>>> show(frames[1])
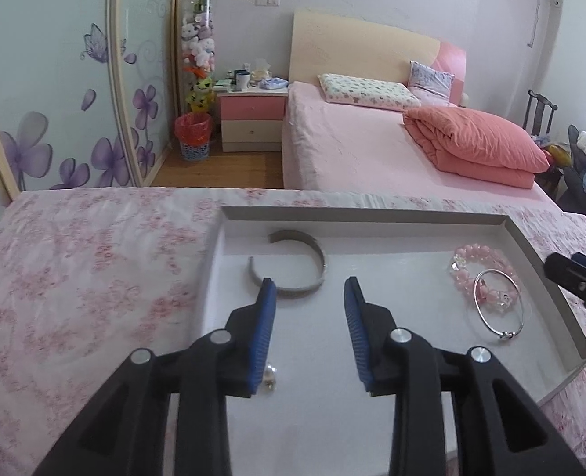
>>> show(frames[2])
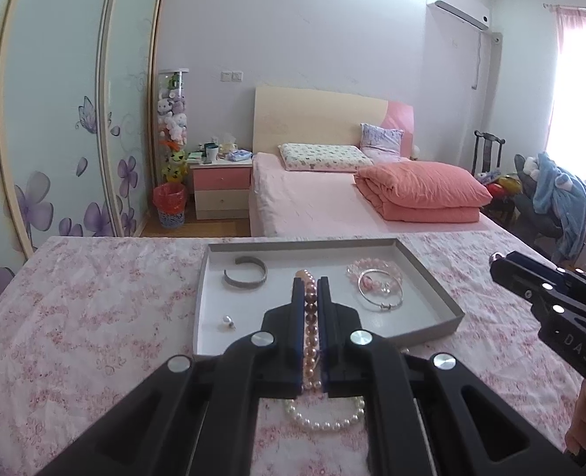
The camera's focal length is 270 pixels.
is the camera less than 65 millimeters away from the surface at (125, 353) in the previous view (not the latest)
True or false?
false
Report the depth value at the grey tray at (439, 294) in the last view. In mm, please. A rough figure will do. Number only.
345
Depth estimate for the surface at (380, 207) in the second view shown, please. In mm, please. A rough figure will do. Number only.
1371
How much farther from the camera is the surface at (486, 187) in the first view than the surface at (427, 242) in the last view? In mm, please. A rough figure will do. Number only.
449
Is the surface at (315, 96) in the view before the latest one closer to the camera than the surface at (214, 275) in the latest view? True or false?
false
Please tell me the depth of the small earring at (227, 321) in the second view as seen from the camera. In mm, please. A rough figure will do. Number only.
313
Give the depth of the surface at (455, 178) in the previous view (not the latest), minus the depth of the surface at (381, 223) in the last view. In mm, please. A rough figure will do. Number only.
-279
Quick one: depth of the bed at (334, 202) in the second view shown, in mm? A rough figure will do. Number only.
1440
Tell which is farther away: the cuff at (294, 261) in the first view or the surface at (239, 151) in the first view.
surface at (239, 151) in the first view
